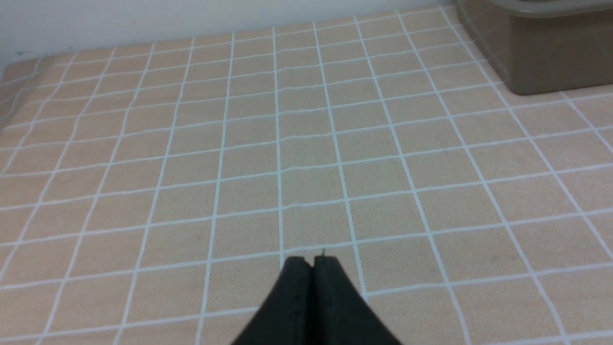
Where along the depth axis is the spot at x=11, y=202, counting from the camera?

Maybe 36.4 cm.

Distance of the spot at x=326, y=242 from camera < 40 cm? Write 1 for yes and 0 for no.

1

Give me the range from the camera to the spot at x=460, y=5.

It's about 48.3 cm away.

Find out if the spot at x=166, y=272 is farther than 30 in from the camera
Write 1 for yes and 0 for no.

0

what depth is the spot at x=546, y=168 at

The depth is 31.8 cm.

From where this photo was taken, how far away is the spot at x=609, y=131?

Depth: 34.3 cm.

